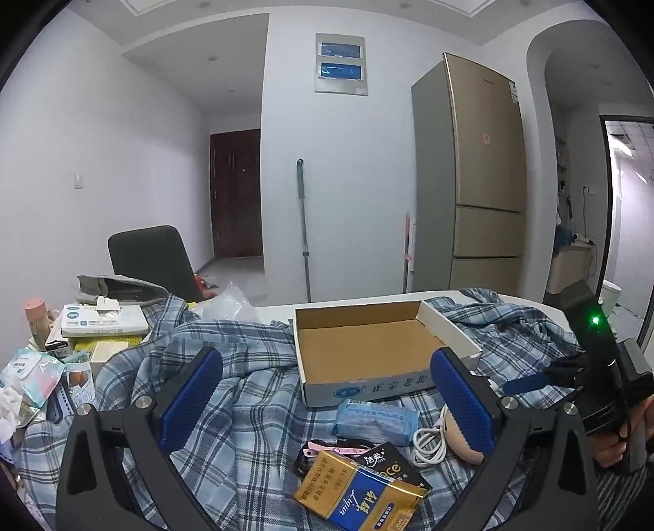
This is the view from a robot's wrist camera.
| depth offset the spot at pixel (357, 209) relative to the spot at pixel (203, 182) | -1.95 m |
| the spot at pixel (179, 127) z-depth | 2.35 m |
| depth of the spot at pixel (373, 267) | 1.58 m |
